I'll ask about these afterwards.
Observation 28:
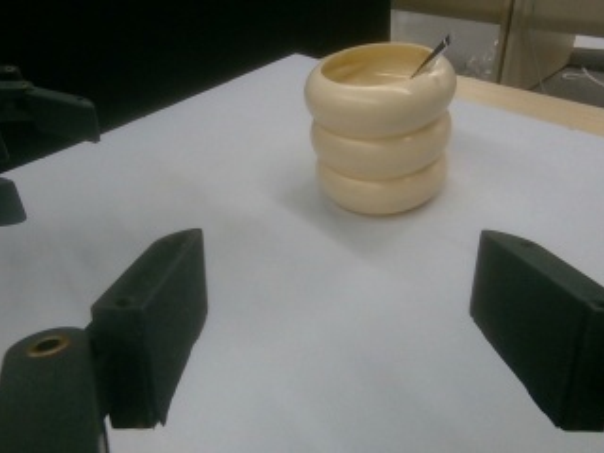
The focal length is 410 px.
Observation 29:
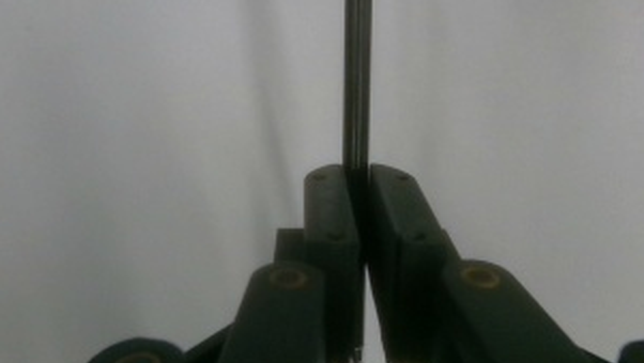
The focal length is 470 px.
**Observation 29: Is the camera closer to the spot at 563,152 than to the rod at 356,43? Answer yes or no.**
no

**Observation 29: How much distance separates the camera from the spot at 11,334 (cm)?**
around 15.2 centimeters

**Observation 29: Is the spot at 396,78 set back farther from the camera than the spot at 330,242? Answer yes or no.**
yes

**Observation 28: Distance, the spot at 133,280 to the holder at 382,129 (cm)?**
around 21.5 centimeters

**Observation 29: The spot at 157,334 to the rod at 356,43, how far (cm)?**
around 12.4 centimeters

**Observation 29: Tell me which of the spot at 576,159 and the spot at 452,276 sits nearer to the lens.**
the spot at 452,276

